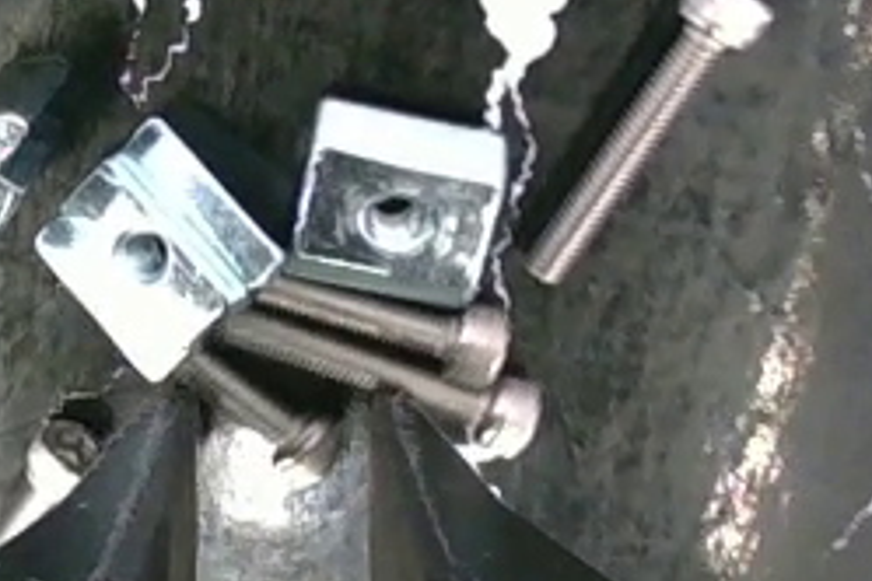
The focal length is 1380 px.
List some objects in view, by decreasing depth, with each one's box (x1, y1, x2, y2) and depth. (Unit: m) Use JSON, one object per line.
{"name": "large silver bolt", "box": [175, 350, 343, 486], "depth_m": 0.153}
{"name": "large silver bolt", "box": [217, 308, 543, 458], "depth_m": 0.150}
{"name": "large silver bolt", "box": [252, 276, 511, 388], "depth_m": 0.146}
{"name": "small square metal nut", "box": [291, 98, 508, 308], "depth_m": 0.137}
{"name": "small square metal nut", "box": [39, 119, 280, 382], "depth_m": 0.135}

